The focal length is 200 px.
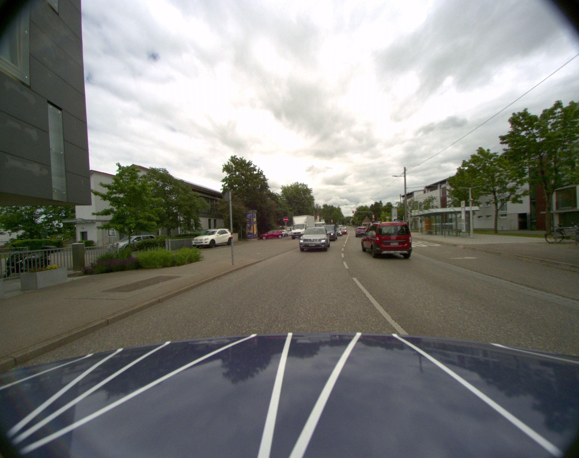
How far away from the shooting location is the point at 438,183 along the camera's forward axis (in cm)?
4742

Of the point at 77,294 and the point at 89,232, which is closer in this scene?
the point at 77,294

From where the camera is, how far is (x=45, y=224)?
40.3 m

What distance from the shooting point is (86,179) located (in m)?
7.87

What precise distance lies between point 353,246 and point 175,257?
1259cm

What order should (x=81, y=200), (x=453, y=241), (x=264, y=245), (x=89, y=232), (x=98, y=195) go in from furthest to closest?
(x=89, y=232), (x=264, y=245), (x=453, y=241), (x=98, y=195), (x=81, y=200)

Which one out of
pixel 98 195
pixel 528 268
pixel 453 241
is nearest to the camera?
pixel 528 268

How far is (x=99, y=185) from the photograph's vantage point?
32.8 feet

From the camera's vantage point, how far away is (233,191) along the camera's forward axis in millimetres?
29128

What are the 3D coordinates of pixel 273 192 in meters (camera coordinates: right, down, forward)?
(-3.85, -8.56, 44.73)

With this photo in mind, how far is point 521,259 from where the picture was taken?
25.8ft

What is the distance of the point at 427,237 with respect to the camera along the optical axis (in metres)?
19.1

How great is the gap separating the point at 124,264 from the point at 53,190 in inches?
135

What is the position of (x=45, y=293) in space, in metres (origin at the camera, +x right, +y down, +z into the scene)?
(-7.34, 1.87, 6.10)

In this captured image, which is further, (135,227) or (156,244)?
(156,244)

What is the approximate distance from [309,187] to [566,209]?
177ft

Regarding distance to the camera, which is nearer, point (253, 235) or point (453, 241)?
point (453, 241)

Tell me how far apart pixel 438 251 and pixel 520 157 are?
51.5 feet

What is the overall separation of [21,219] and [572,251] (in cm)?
6516

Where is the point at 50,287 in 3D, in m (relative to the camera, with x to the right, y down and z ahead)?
(-7.66, 1.80, 6.49)

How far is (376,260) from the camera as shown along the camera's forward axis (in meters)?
9.53

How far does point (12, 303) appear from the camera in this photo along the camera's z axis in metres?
5.33

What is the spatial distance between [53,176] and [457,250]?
1837 centimetres
